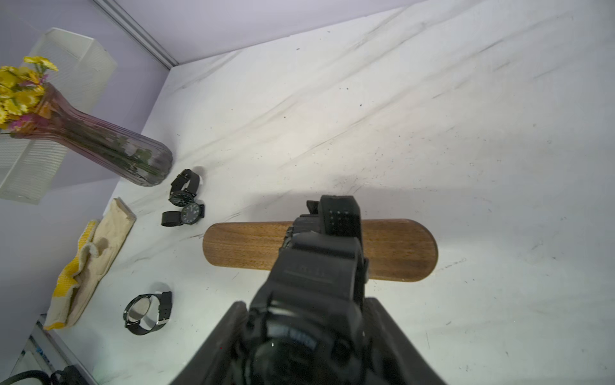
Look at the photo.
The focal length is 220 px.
Give an estimate of the distance between the spot at (454, 338) and the spot at (275, 194).
[A] 7.4 in [B] 15.6 in [C] 10.8 in [D] 5.1 in
Answer: C
Length of the straight line joining the spot at (441, 320) and the spot at (69, 232)?
[A] 30.9 in [B] 77.1 in [C] 48.8 in
Answer: A
Does the spot at (55, 38) lie farther from the camera than the spot at (328, 89)?
[A] No [B] Yes
Answer: B
